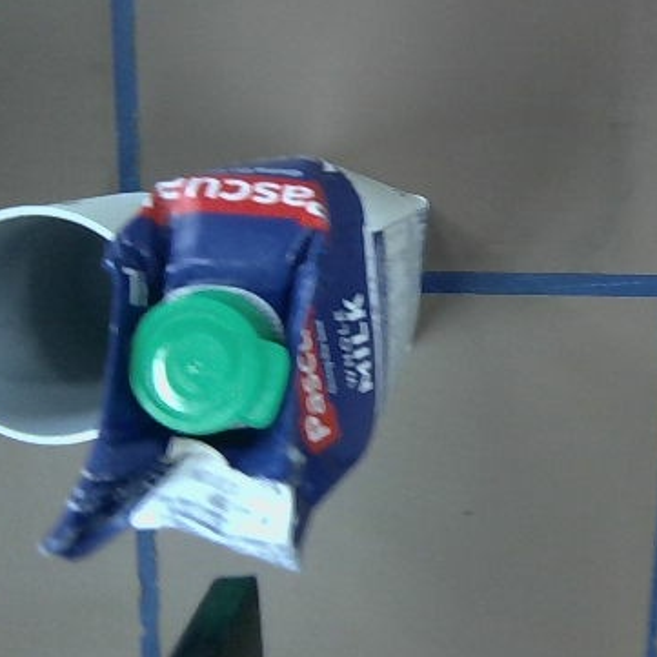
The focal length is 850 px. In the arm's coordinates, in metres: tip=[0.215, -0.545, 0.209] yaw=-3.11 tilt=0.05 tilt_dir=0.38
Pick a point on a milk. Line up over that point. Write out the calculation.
Milk: pixel (246, 357)
Going straight down, the gripper lands at: (501, 350)
Offset right in the picture ≈ -0.055 m
Offset up in the picture ≈ 0.041 m
Picture right, in the arm's axes = (cos(yaw), sin(yaw)) = (cos(-3.11), sin(-3.11)) = (-1.000, -0.032)
Picture up, in the arm's axes = (-sin(yaw), cos(yaw)) = (0.032, -1.000)
Move = offset right × picture right + offset up × picture up = -0.055 × (-1.000, -0.032) + 0.041 × (0.032, -1.000) = (0.056, -0.039) m
Goal = tip + move = (0.215, -0.545) + (0.056, -0.039) = (0.271, -0.584) m
Length of the move = √(0.056² + (-0.039)²) = 0.068 m
Lined up before the move (within 0.02 m)? 0.068 ≥ 0.02, so no
